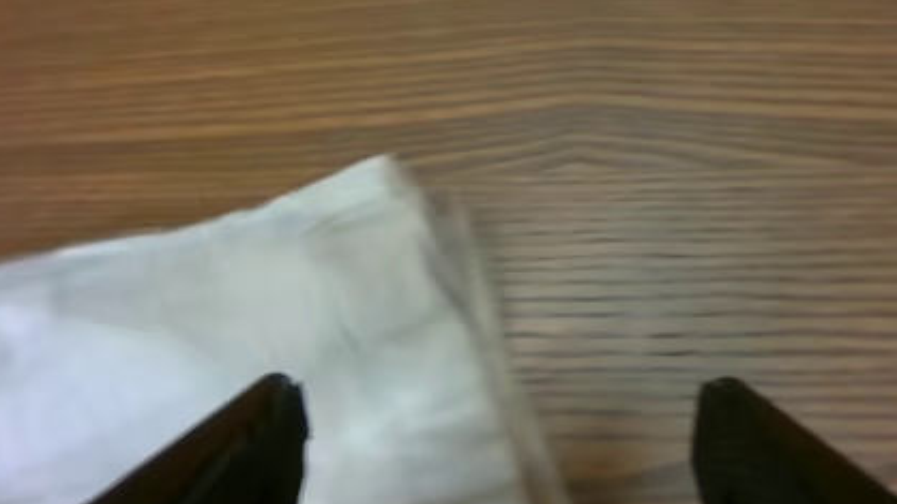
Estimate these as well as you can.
Question: How far back from the lens is the cloth @ (16, 374) in inches? Roughly is fine.
Answer: 8 in

Question: Is the cloth @ (16, 374) left or right of the robot hand?
Answer: left

